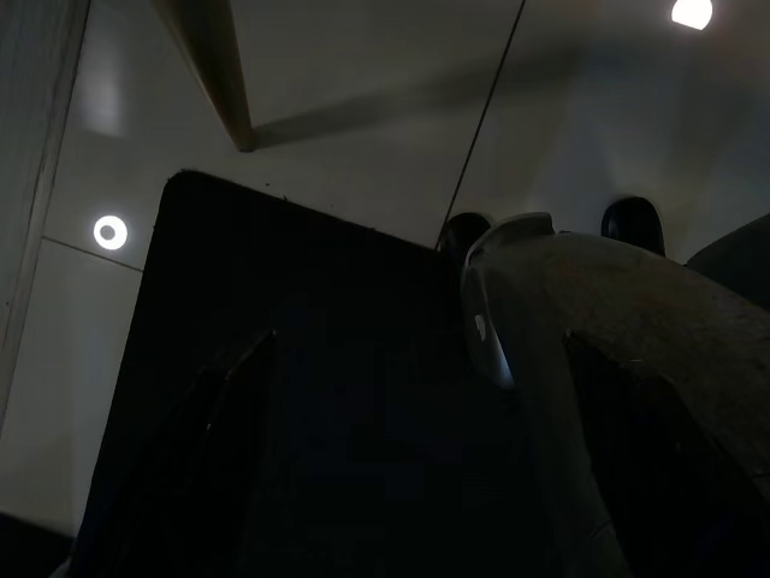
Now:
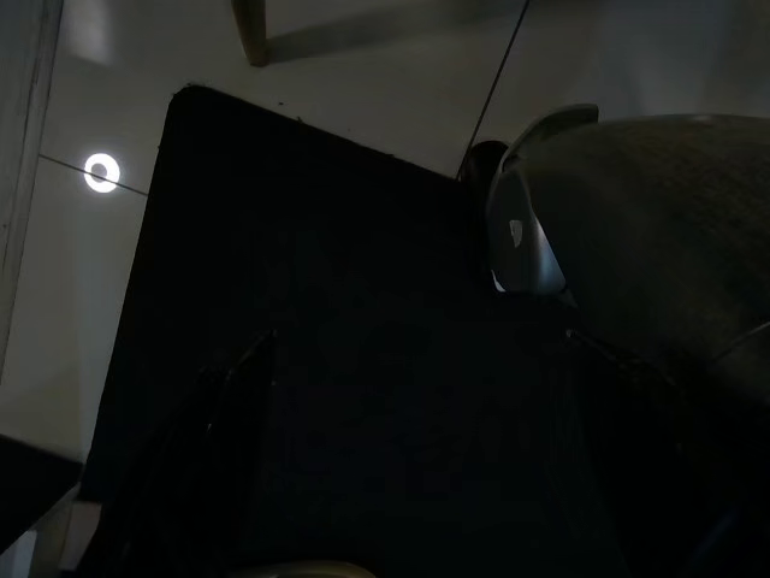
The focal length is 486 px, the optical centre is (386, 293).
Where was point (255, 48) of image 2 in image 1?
[241, 136]
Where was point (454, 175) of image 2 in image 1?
[433, 246]
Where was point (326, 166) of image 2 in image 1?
[311, 241]
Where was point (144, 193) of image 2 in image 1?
[140, 269]
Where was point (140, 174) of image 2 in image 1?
[137, 250]
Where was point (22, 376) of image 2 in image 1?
[18, 449]
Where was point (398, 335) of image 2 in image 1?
[385, 402]
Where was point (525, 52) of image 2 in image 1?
[495, 130]
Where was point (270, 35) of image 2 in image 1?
[254, 124]
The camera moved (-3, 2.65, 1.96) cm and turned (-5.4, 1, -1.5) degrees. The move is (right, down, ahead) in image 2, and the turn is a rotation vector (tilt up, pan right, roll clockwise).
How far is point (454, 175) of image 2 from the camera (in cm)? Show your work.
In image 1: (433, 246)
Lens distortion: small
With the camera's turn undone = (433, 246) rotated by (5.4, -1, 1.5) degrees = (427, 200)
Shift in x = 427 - 454 = -27 px
Pixels from centre = 427 - 386 = 41 px
Depth = (focal length * move right - pixels from centre * move ahead) / shift = (486 * (-3) - 41 * 1.96) / (-27) = (-1458 - 80.36) / (-27) = -1538.36 / (-27) = 57.0 cm
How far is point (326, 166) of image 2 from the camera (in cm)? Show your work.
In image 1: (311, 241)
Lens distortion: small
With the camera's turn undone = (311, 241) rotated by (5.4, -1, 1.5) degrees = (303, 192)
Shift in y = 192 - 166 = 26 px
Pixels from centre = 192 - 293 = -101 px
Depth = (focal length * move down - pixels from centre * move ahead) / shift = (486 * 2.65 - (-101) * 1.96) / 26 = (1287.9 - (-197.96)) / 26 = 1485.86 / 26 = 57.1 cm
